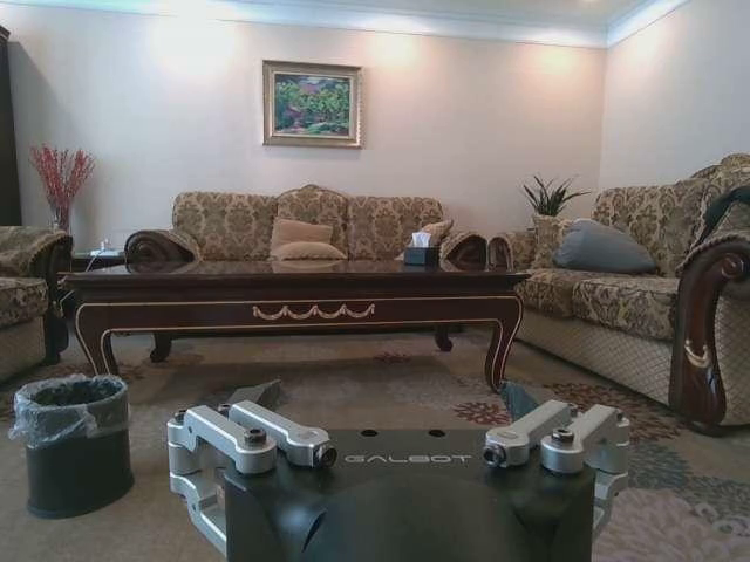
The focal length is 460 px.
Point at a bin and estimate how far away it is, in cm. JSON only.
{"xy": [72, 418], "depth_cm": 104.3}
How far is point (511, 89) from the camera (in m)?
4.00
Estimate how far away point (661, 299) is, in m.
1.65
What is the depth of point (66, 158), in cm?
342.7
